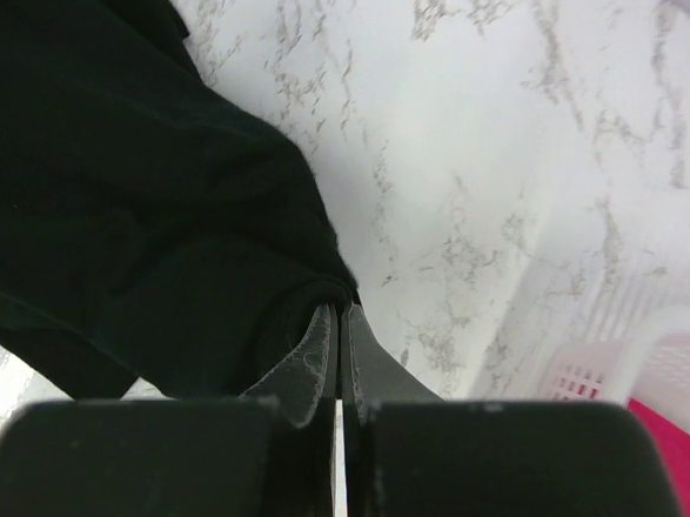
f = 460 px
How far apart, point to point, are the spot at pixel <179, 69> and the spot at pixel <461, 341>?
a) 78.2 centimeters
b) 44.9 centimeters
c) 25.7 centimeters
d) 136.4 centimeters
c)
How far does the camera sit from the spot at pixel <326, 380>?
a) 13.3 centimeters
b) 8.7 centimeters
b)
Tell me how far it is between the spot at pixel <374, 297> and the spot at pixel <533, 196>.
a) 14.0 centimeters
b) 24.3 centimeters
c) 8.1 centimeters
a)
